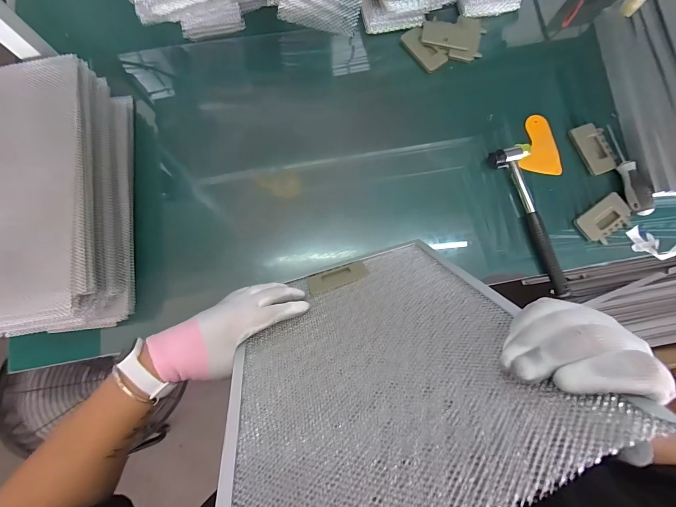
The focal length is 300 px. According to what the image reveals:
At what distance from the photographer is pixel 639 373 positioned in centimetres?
16.9

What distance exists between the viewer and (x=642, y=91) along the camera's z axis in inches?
18.57

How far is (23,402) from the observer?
778 mm

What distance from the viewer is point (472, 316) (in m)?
0.294

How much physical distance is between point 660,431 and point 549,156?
1.544 ft

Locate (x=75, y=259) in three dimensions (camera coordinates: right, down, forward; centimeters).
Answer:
(-31.5, 0.7, 36.3)

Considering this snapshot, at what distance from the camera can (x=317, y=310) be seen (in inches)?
14.78

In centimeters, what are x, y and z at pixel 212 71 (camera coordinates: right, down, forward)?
(-24.6, -35.6, 59.3)

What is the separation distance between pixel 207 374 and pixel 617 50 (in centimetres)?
78.6

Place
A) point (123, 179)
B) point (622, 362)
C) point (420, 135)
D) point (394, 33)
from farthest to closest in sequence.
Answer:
point (420, 135), point (394, 33), point (123, 179), point (622, 362)

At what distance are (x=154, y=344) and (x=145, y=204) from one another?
11.40 inches

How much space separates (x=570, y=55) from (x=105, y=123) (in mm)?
835

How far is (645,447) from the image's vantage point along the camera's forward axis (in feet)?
0.511

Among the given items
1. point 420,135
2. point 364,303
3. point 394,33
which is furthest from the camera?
point 420,135

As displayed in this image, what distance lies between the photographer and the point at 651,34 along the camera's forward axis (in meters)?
0.448

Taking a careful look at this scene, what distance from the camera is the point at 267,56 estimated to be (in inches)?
23.67

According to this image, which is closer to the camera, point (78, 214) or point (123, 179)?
point (78, 214)

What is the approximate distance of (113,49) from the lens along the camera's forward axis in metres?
0.782

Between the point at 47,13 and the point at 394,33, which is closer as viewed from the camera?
the point at 394,33

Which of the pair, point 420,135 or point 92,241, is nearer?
point 92,241

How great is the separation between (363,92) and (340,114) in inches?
3.68

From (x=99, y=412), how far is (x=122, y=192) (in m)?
0.305

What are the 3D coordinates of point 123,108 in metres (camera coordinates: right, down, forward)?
(-0.334, -0.226, 0.472)
